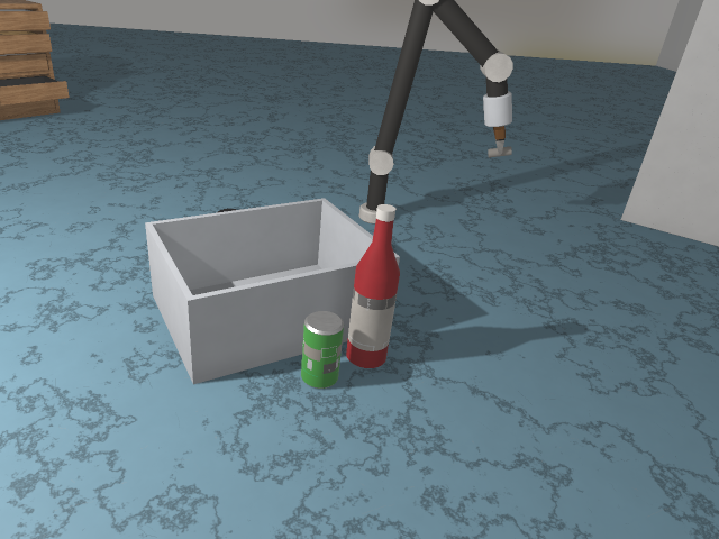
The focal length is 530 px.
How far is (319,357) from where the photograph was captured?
2.874ft

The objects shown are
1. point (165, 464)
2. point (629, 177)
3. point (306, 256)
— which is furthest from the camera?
point (629, 177)

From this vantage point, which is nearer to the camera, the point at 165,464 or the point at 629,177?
the point at 165,464

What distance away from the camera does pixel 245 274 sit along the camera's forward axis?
1.188 meters

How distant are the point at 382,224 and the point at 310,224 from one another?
389 mm

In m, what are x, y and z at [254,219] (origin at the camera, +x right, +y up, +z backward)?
(-0.226, 0.108, -1.133)

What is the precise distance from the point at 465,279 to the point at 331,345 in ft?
1.768

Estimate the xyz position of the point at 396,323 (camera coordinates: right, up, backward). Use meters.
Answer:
(0.074, -0.113, -1.108)

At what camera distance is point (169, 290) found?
92.5 centimetres

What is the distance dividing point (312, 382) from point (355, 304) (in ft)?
0.497

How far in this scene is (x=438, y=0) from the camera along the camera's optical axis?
4.110ft

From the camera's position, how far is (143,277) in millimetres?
1158

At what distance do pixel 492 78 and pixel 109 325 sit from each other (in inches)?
41.28

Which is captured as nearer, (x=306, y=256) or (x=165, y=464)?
(x=165, y=464)

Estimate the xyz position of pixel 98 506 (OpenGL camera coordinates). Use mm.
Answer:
(-340, -310, -672)

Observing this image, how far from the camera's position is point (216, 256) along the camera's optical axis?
3.694ft

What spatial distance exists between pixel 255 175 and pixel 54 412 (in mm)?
1126

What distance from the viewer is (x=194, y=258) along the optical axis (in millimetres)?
1101

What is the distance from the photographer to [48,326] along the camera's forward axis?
97.7 cm

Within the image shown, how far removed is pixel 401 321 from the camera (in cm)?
111.7

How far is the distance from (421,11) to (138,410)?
107.1cm

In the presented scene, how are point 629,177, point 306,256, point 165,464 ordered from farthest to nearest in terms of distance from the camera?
1. point 629,177
2. point 306,256
3. point 165,464
